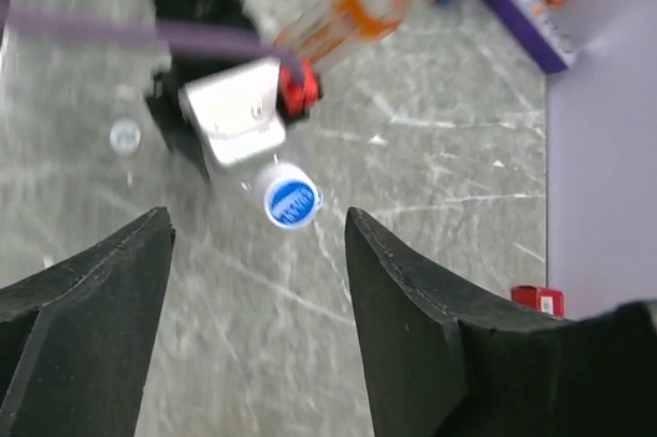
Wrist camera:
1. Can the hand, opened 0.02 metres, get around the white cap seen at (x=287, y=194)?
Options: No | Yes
No
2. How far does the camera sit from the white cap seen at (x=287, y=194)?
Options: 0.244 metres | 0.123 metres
0.244 metres
